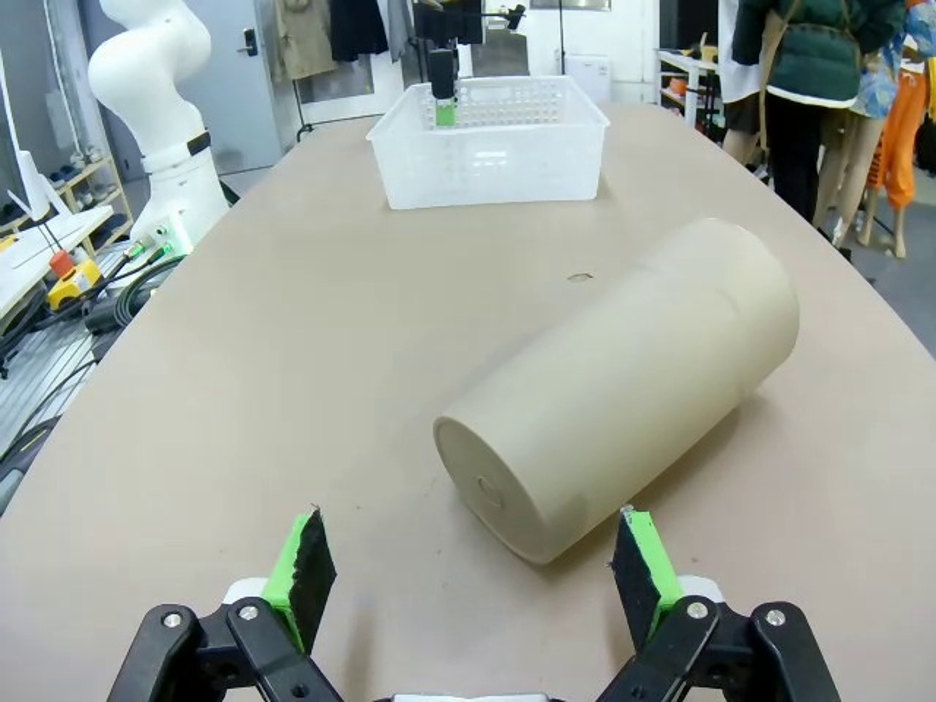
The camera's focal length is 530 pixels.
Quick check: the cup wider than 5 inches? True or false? false
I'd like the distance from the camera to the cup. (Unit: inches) It's 6.7 inches away.
